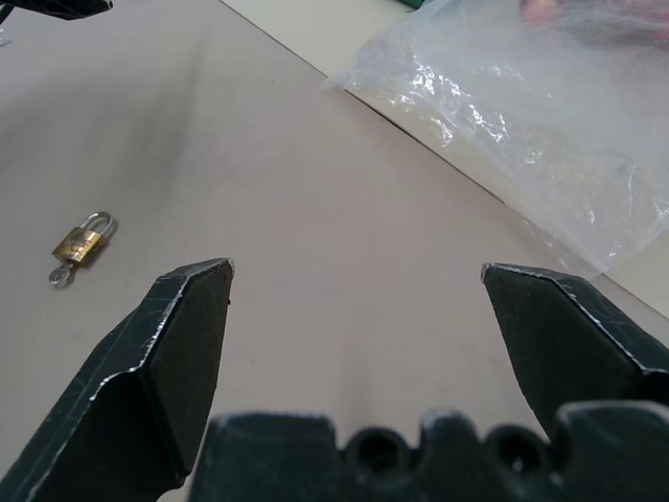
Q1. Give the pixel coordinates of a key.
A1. column 60, row 276

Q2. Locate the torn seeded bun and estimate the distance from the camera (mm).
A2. torn seeded bun not visible

